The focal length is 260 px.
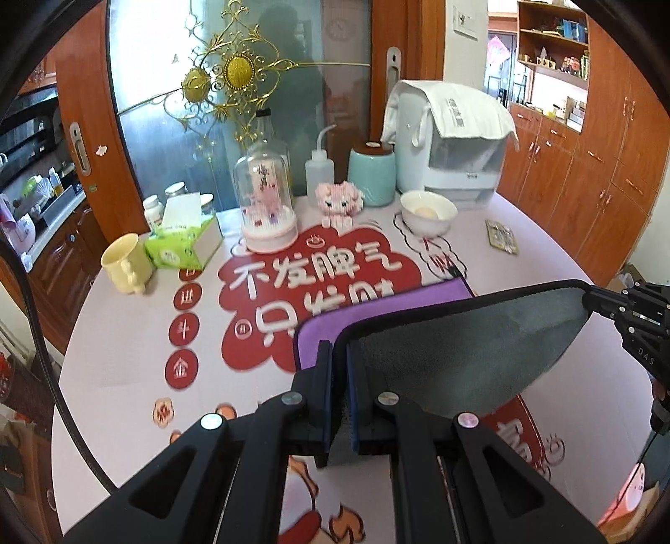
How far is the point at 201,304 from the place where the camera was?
14.77 inches

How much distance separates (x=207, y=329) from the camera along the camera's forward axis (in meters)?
0.34

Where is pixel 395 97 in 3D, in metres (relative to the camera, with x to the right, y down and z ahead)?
(0.138, -0.417, 0.454)

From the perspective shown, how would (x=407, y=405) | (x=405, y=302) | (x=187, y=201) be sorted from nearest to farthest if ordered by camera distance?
(x=407, y=405) < (x=405, y=302) < (x=187, y=201)

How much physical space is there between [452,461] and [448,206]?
0.51m

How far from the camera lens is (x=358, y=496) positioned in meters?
0.20

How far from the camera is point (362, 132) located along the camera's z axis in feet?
1.84

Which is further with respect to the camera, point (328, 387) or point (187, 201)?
point (187, 201)

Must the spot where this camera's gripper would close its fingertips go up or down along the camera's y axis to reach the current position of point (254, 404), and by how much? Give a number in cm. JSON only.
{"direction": "down", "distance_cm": 10.8}

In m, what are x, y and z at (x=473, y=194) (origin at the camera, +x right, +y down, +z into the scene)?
(0.345, -0.220, 0.540)

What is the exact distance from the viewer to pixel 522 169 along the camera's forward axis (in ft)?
5.02

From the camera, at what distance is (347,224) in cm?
50.9

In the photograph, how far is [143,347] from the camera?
12.32 inches

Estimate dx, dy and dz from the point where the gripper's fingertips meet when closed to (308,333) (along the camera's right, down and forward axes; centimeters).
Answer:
(-3.2, 3.1, 20.4)

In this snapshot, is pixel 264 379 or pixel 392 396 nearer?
pixel 392 396

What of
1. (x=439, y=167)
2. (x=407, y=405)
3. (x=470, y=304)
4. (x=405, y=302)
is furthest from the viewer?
(x=439, y=167)

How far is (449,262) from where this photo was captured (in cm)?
43.9

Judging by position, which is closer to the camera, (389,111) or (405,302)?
(405,302)

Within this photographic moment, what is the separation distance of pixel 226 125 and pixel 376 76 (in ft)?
1.21

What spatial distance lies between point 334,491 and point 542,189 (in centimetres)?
223.9

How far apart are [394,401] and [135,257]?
47.8cm

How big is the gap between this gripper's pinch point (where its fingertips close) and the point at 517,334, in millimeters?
135

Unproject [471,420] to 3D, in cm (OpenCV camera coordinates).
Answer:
(4.1, 4.1, 6.1)

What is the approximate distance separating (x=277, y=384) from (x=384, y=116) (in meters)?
0.61

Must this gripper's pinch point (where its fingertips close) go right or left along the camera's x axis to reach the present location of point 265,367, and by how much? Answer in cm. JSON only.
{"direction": "left", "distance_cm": 8.5}

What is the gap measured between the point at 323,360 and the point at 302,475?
20.5cm

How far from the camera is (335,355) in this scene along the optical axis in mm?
112
